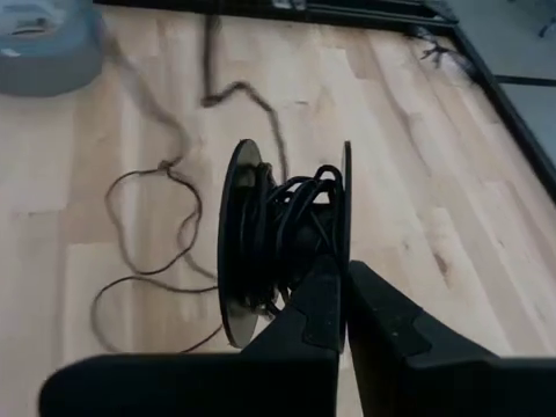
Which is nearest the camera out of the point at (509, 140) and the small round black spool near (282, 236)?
the small round black spool near (282, 236)
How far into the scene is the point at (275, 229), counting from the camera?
13 cm
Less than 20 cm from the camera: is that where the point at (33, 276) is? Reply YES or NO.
NO
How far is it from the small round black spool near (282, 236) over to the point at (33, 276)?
28 cm
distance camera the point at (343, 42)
57 cm
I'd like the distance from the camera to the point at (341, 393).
31 cm
